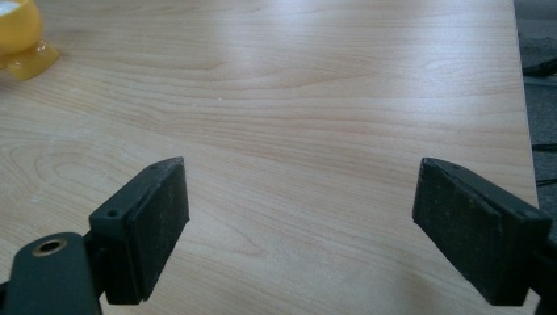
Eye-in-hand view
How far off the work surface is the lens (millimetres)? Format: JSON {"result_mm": 118}
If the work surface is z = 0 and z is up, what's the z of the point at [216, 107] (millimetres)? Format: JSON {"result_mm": 0}
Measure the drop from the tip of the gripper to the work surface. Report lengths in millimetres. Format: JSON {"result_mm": 28}
